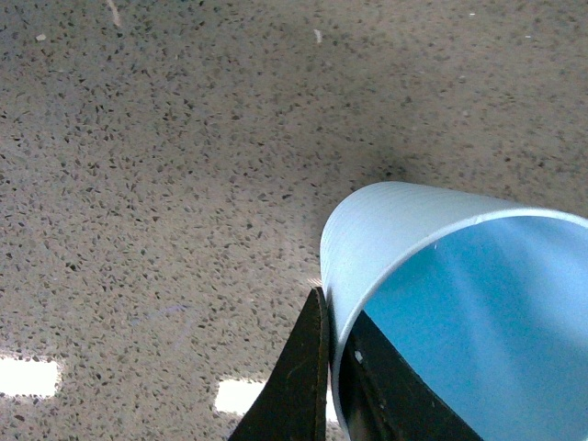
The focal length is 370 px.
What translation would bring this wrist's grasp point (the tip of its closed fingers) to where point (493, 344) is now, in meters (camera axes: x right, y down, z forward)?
(0.059, 0.019, 0.021)

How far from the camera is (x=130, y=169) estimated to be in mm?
161

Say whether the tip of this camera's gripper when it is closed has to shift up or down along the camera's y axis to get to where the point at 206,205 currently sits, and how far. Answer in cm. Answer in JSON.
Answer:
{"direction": "up", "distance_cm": 3.1}

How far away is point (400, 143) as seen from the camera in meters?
0.177

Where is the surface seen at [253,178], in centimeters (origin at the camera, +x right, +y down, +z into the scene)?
(-1.9, -2.2, 16.9)

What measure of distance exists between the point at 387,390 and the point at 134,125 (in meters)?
0.148

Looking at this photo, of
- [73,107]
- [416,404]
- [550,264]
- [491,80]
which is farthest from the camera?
[491,80]

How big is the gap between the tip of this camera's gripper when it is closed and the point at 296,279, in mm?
74

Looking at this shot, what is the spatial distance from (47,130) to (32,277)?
64 millimetres

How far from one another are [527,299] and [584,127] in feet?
0.424

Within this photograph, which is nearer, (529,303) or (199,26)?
(529,303)

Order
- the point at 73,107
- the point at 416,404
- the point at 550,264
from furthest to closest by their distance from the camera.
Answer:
the point at 73,107 > the point at 550,264 > the point at 416,404

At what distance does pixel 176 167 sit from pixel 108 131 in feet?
0.106

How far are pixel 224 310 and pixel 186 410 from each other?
0.171ft

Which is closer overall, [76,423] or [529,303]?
[529,303]

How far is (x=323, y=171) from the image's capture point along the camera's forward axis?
17.3 centimetres

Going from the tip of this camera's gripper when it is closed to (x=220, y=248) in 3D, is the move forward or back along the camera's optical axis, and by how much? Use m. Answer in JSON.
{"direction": "forward", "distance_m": 0.068}

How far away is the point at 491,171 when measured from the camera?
0.184 m

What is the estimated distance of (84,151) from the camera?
0.518ft

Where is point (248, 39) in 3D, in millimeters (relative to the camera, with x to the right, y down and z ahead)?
(-20, -83, 163)

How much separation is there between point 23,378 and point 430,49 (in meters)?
0.242

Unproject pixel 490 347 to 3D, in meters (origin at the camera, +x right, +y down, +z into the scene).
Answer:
(0.066, 0.041, 0.123)

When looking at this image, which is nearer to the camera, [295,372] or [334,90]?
[295,372]

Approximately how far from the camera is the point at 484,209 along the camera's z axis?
0.071m

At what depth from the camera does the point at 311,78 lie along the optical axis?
168mm

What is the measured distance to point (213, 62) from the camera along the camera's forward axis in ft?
0.531

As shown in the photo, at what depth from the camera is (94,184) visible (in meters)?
0.160
